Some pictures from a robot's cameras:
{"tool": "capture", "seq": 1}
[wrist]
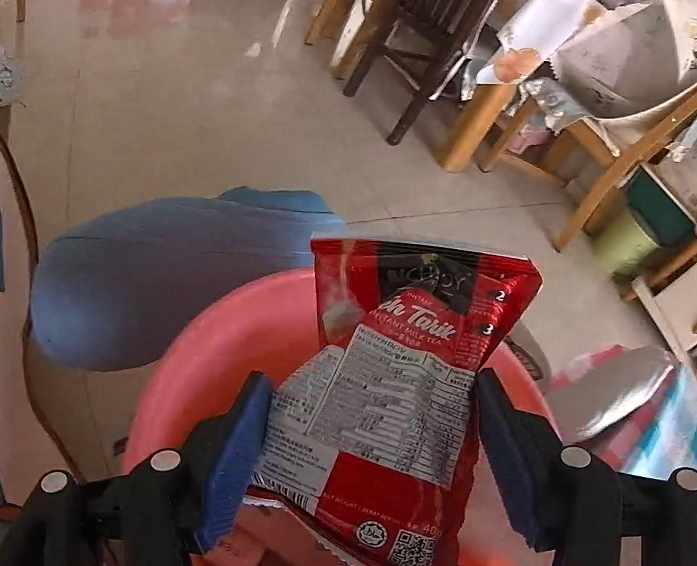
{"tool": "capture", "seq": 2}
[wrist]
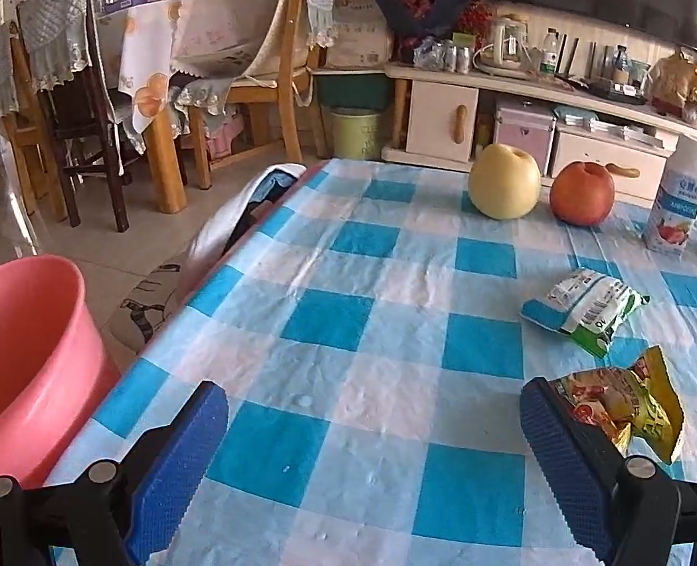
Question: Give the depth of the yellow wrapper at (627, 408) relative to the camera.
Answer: 17.8 cm

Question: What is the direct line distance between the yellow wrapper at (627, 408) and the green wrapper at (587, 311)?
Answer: 9.6 cm

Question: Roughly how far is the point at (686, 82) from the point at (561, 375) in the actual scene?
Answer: 168.0 cm

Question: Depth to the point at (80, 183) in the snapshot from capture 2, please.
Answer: 173.4 cm

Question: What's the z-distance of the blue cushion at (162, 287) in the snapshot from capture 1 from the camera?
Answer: 23.3 cm

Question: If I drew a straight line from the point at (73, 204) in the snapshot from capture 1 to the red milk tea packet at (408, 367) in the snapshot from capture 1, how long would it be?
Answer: 95.0 cm

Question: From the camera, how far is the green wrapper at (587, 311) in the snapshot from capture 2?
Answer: 25.8 cm

